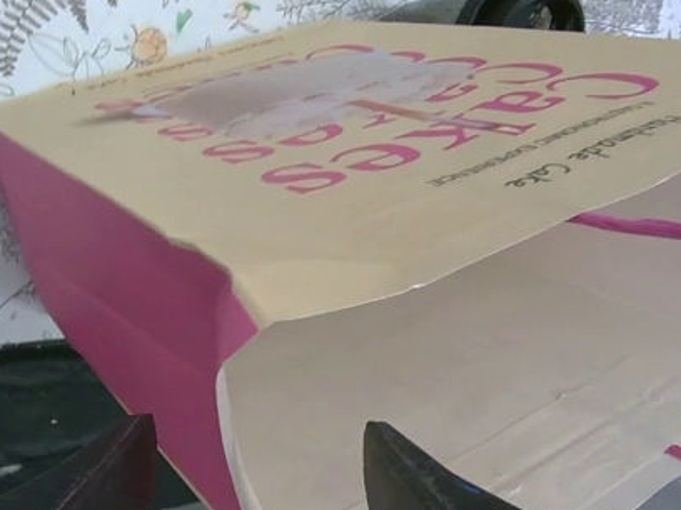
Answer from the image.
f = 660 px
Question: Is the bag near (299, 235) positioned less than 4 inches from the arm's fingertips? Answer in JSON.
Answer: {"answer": true}

